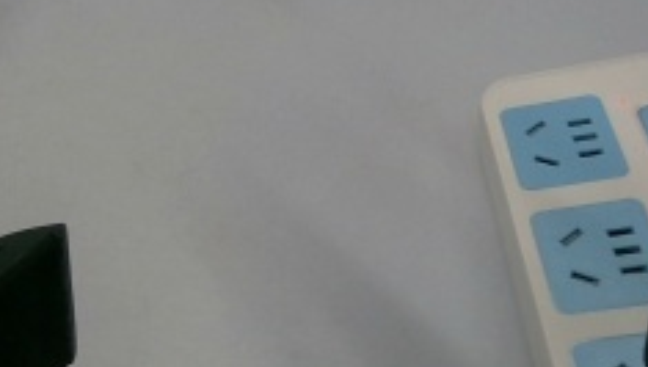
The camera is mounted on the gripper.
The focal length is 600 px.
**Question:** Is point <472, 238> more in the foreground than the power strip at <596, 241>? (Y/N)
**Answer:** N

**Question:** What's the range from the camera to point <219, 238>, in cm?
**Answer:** approximately 23.9cm

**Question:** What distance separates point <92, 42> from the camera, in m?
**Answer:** approximately 0.311m

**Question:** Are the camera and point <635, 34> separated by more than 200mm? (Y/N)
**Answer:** Y

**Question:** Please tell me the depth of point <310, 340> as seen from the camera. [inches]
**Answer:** approximately 8.4in

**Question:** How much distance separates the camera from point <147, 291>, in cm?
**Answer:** approximately 23.4cm

